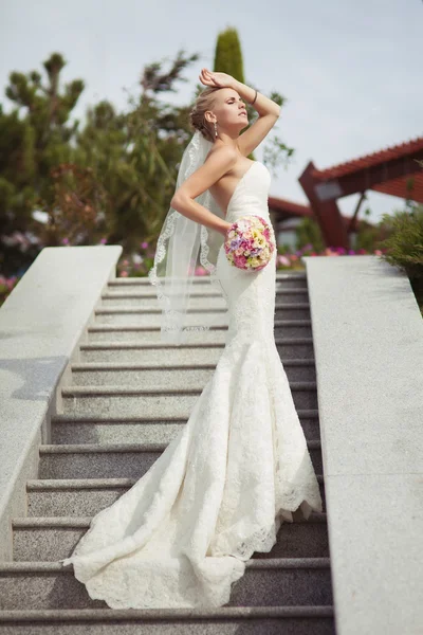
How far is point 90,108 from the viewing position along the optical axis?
23391mm

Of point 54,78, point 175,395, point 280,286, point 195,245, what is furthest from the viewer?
point 54,78

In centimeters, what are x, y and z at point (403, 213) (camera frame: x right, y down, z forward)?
(163, -89, 696)

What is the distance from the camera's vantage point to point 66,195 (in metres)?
12.0

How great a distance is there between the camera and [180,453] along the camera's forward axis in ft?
14.0

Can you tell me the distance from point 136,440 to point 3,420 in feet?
2.90

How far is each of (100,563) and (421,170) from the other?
1193 cm

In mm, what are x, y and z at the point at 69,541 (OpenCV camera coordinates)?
(-782, 1230, 4500)

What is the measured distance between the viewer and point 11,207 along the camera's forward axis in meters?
20.6

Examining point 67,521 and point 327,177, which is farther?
point 327,177

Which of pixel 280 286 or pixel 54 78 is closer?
pixel 280 286

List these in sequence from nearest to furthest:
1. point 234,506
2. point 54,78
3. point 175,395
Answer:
point 234,506 < point 175,395 < point 54,78

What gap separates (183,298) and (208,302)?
234 cm

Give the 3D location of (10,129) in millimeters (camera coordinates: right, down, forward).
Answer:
(-5070, -4724, 20594)

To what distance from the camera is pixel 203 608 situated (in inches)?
152

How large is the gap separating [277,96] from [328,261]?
3884 mm

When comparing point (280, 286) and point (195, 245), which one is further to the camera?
point (280, 286)

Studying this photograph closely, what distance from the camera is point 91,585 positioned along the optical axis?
3.97 metres

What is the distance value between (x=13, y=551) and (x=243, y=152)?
2.59 meters

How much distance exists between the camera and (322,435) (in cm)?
435

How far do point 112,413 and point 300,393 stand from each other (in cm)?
132

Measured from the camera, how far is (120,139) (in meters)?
21.1

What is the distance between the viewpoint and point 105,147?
68.7ft
